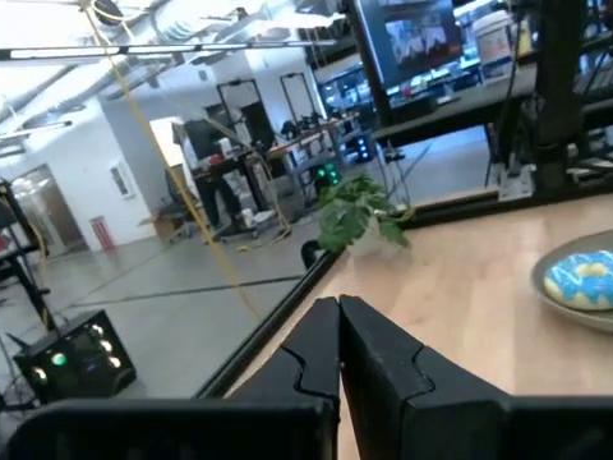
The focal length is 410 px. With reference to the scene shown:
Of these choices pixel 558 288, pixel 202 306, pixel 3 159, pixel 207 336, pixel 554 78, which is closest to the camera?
pixel 558 288

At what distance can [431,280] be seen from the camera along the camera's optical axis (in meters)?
0.560

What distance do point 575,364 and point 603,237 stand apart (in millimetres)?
205

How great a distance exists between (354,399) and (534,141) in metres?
0.691

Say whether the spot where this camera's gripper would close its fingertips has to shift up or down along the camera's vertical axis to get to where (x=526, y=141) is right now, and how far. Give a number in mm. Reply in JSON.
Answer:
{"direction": "up", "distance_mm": 165}

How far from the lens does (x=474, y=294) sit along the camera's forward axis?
0.493 meters

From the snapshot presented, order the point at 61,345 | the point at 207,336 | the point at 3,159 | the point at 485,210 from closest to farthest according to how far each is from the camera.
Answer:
1. the point at 485,210
2. the point at 61,345
3. the point at 207,336
4. the point at 3,159

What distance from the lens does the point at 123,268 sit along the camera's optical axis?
472.6cm

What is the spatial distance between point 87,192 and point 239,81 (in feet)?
7.748

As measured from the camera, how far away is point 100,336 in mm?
2297

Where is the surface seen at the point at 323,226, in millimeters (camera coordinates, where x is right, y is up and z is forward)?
(29, 5, 698)

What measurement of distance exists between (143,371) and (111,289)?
7.259 feet

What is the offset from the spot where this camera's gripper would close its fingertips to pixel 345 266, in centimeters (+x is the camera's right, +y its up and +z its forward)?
(5.9, -4.3, 60.6)

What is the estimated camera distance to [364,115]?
5029 millimetres

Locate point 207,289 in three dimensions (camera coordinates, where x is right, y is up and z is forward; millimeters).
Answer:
(-822, -493, 3404)

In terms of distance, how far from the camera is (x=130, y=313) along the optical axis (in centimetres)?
351.7

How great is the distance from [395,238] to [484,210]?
173 mm

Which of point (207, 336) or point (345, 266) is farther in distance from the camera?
point (207, 336)

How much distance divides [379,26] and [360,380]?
1.272m

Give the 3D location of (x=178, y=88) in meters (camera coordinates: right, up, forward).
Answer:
(-1.602, 1.759, 5.115)

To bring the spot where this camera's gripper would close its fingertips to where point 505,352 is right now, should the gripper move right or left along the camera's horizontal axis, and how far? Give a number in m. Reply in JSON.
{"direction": "right", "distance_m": 0.176}

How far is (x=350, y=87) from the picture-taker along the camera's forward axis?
4.987 meters

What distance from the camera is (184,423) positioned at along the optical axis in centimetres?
3.4

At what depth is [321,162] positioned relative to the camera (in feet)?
16.010

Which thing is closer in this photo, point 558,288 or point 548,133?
point 558,288

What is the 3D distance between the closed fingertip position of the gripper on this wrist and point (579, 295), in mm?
369
